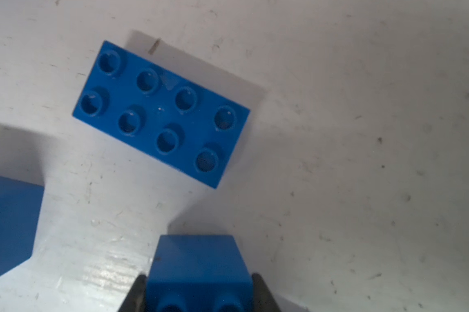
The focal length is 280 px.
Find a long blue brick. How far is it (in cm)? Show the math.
Pixel: (161, 113)
Edges: (87, 79), (233, 149)
Apparent span = √((233 - 87)² + (149 - 79)²) = 162 px
Real span ≈ 6.3 cm
Depth = focal length × real span / apparent span = 280 × 6.3 / 162 = 10.9 cm
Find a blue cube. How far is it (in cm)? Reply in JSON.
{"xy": [197, 258], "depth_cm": 9.4}
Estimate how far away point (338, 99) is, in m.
0.120
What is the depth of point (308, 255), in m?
0.119
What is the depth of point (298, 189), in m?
0.120
